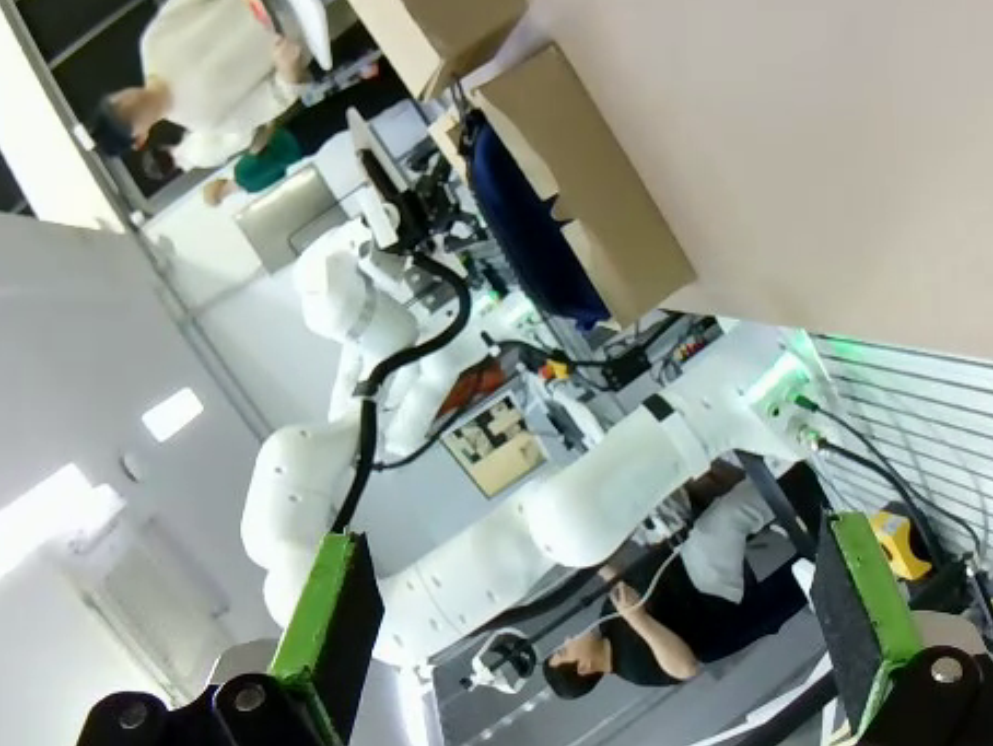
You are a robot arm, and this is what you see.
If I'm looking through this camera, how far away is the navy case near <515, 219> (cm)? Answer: Measured from the camera, the navy case near <515, 219> is 68.4 cm away.
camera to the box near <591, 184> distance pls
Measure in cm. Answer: The camera is separated from the box near <591, 184> by 65.4 cm.
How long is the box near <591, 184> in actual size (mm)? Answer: The actual length of the box near <591, 184> is close to 237 mm.
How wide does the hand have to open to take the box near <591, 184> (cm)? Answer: The box near <591, 184> measures 7.8 cm across.
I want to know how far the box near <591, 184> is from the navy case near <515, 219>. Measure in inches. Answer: From the box near <591, 184> to the navy case near <515, 219> it is 3.0 in.
